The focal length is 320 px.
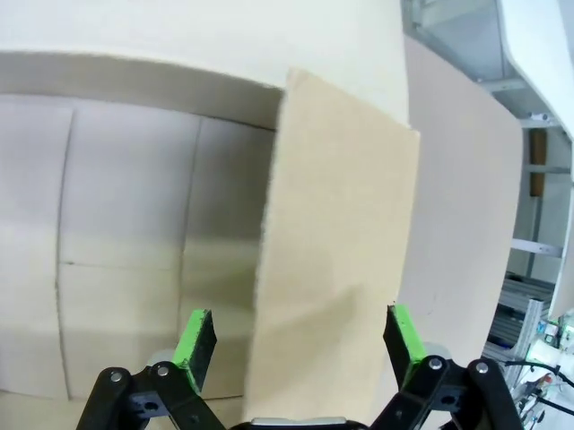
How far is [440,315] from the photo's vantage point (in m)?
0.41

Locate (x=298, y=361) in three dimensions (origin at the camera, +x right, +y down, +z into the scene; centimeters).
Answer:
(0.5, 6.6, 14.4)

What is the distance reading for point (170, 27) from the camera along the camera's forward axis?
12.9 centimetres

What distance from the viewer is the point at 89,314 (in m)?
0.21

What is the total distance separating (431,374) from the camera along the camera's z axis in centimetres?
8.8

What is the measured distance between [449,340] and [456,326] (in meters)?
0.02

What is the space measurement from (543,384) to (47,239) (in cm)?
215.2

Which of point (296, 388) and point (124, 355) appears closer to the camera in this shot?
point (296, 388)

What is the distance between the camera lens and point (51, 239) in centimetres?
19.4

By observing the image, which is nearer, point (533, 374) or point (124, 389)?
point (124, 389)

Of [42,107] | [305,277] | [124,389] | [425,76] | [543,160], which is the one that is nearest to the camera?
[124,389]

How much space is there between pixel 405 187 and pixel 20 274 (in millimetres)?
281

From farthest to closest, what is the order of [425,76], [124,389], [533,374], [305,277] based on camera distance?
1. [533,374]
2. [425,76]
3. [305,277]
4. [124,389]

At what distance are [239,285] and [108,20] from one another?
216mm

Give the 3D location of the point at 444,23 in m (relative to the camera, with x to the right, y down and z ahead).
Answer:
(0.756, -0.962, 1.226)

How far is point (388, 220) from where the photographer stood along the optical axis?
0.18 metres

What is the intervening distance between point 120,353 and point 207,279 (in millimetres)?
99

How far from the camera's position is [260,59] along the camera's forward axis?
15.0cm

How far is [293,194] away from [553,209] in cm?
271.7

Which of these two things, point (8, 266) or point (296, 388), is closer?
point (296, 388)

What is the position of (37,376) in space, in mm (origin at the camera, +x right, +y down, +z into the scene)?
(-212, 130, 192)

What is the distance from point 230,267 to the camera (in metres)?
0.26

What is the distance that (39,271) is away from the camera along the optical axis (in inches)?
7.52
